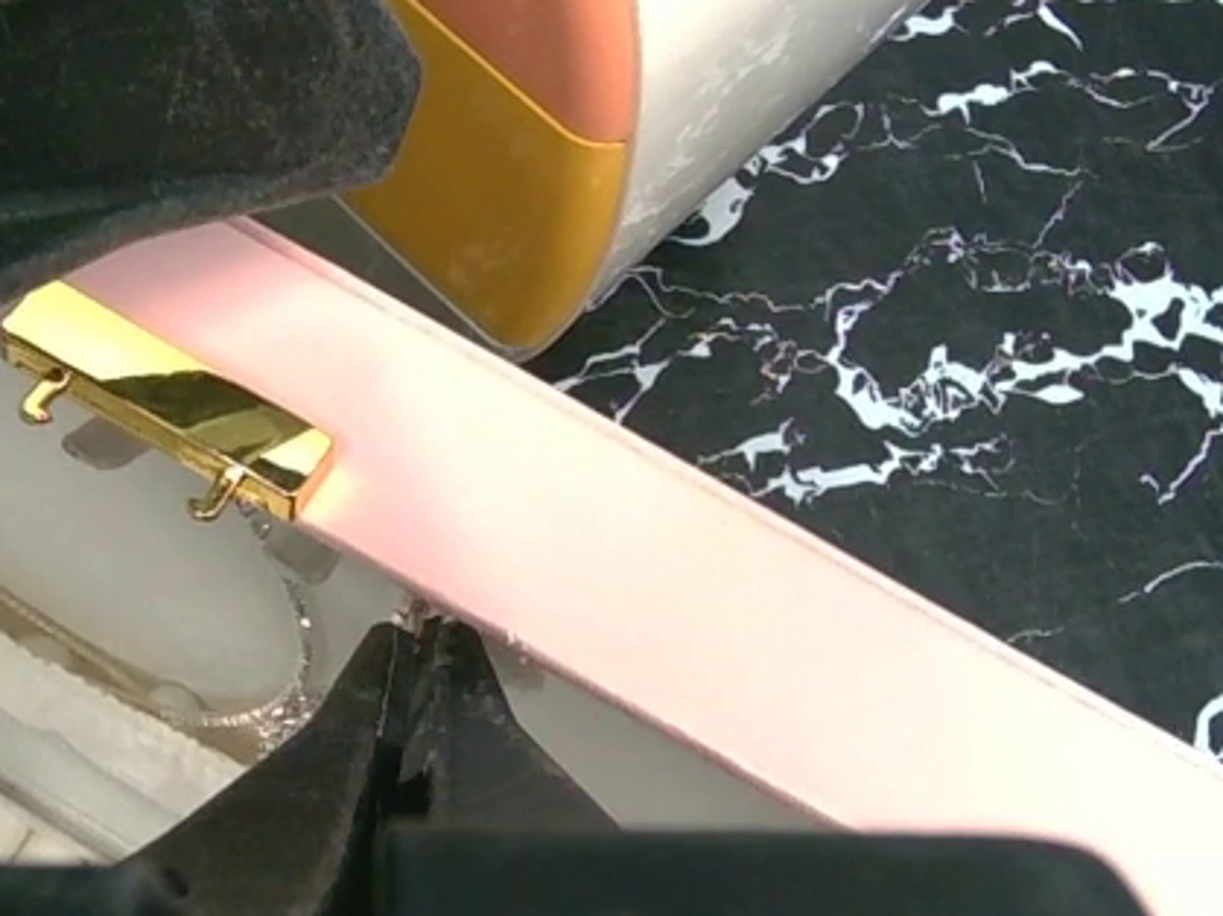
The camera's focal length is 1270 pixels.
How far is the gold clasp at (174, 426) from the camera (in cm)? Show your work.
True size ≈ 3.2 cm
Edges: (2, 327), (304, 500)
Apparent size = √((304 − 2)² + (500 − 327)²) = 348 px
Depth = focal length × true size ÷ apparent size = 1270 × 3.2 ÷ 348 = 11.7 cm
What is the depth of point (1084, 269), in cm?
43.2
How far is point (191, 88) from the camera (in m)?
0.091
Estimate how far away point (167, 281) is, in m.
0.122
